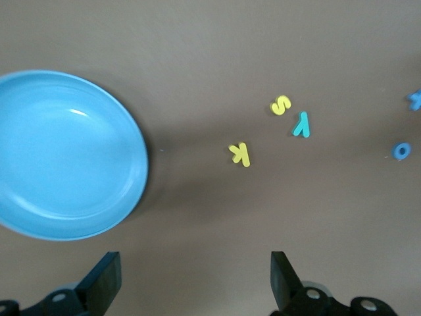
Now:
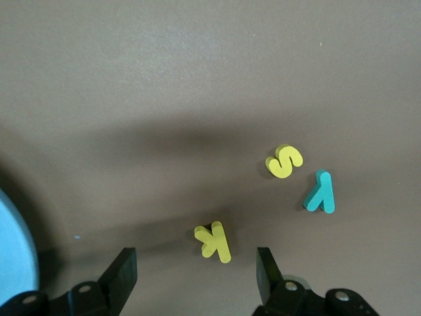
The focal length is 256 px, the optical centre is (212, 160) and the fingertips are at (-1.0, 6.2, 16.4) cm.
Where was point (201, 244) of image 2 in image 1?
[233, 154]
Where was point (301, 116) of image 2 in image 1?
[290, 78]
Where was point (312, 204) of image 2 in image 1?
[296, 131]
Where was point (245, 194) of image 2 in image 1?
[258, 125]
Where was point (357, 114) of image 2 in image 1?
[321, 77]
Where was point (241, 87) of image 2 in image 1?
[257, 62]
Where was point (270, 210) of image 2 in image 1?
[272, 135]
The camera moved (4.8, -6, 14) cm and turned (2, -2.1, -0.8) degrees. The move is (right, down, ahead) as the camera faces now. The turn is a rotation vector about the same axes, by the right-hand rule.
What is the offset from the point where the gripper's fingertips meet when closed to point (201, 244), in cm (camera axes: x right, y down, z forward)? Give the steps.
Match in image 1: (233, 154)
Lens distortion: small
Without the rotation = (233, 154) rotated by (-2, 2.1, 0.8) degrees = (242, 163)
Shift in y = 163 − 244 = -81 px
Pixels from centre = 163 − 160 = 3 px
Depth = (focal length × move down − pixels from centre × move ahead) ÷ shift = (256 × (-6) − 3 × 14) ÷ (-81) = (-1536 − 42) ÷ (-81) = -1578 ÷ (-81) = 19.5 cm
Right of the camera = (x − centre x) × depth ÷ focal length = (201 − 212) × 19.5 ÷ 256 = -0.8 cm
Down from the camera = (y − centre y) × depth ÷ focal length = (244 − 160) × 19.5 ÷ 256 = 6.4 cm
Offset = (right, down, depth) − fingertips = (-0.8, 6.4, 19.5) − (-1.0, 6.2, 16.4) = (0.2, 0.2, 3.1) cm
Is that point where the fingertips would close? no
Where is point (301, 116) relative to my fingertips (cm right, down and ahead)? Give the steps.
Match in image 1: (290, 78)
Lens distortion: small, but the parallax is too slight for a reliable depth
Depth by eye ≈ 18.5 cm
Right of the camera = (x − centre x) × depth ÷ focal length = (301 − 212) × 18.5 ÷ 256 = 6.4 cm
Down from the camera = (y − centre y) × depth ÷ focal length = (116 − 160) × 18.5 ÷ 256 = -3.2 cm
Offset = (right, down, depth) − fingertips = (6.4, -3.2, 18.5) − (-1.0, 6.2, 16.4) = (7.4, -9.4, 2.1) cm
Is that point where the fingertips would close? no
